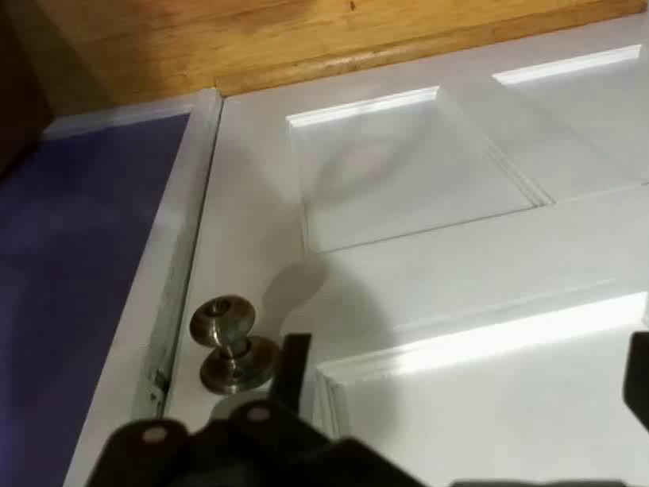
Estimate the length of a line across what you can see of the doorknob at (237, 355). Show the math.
Physical span ≈ 7.7 cm
Edge pixels: (223, 295), (245, 390)
Span in pixels = √((245 - 223)² + (390 - 295)²) = 98 px
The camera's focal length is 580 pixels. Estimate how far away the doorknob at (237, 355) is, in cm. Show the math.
Depth = focal length × physical span / span in pixels = 580 × 7.7 / 98 = 45.6 cm
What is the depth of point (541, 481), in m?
0.367
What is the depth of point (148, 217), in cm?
77.9
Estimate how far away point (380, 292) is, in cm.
54.7
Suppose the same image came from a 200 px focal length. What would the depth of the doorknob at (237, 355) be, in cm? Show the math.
Depth = focal length × physical span / span in pixels = 200 × 7.7 / 98 = 15.7 cm
